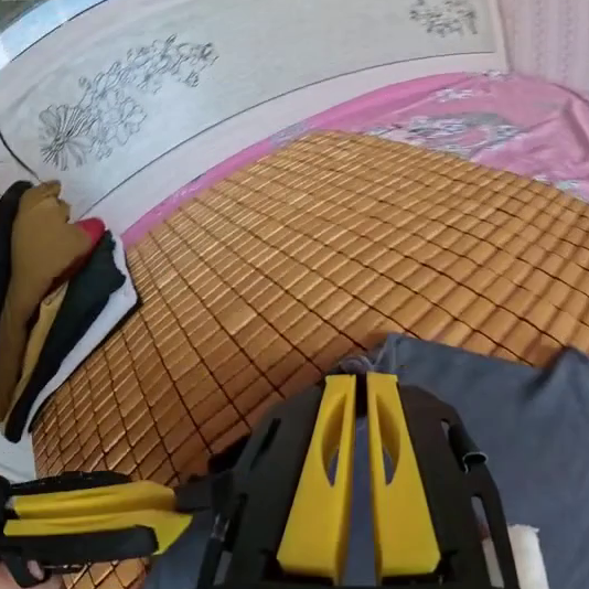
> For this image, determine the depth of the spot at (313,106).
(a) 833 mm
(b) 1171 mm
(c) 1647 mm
a
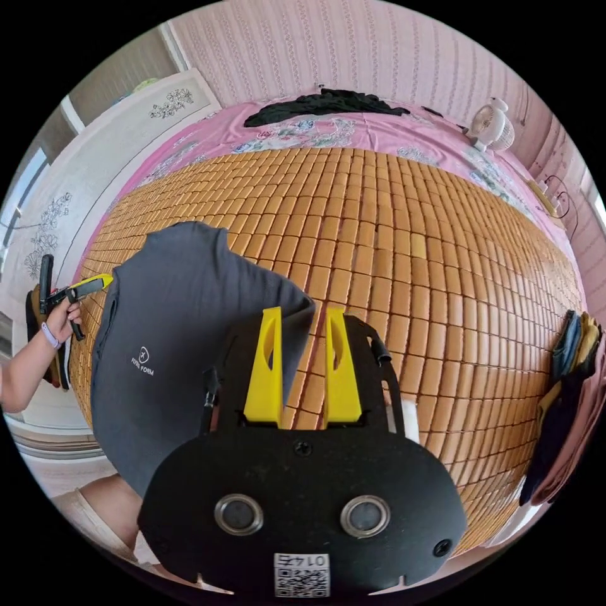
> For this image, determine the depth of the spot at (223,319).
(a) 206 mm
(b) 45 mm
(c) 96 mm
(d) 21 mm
a
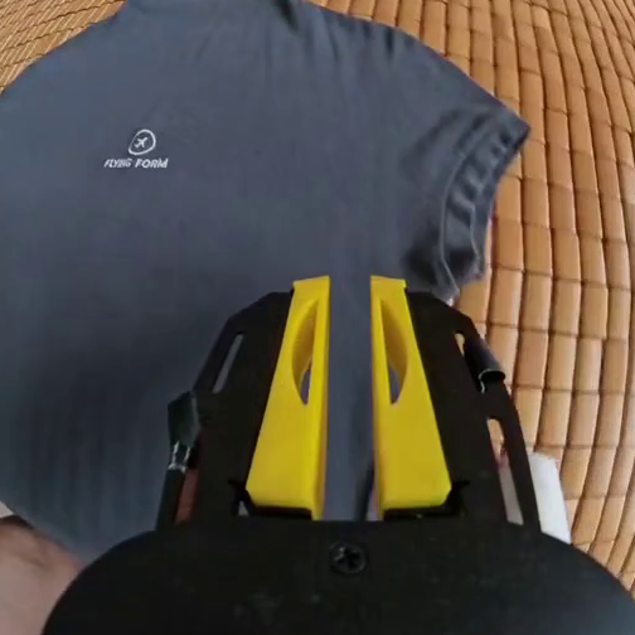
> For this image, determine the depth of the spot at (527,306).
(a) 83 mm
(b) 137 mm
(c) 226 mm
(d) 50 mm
c
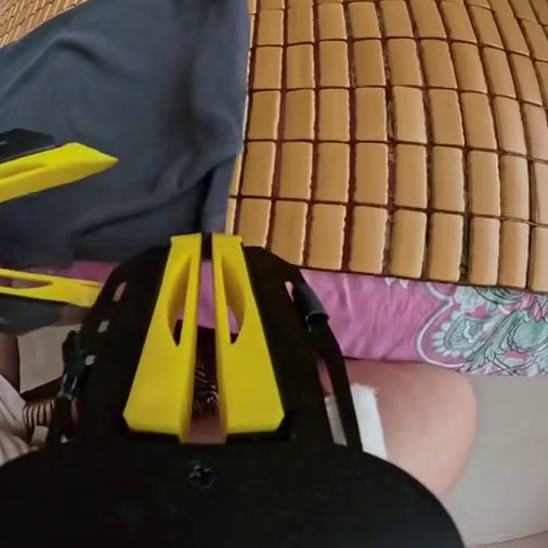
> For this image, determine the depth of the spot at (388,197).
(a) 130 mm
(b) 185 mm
b
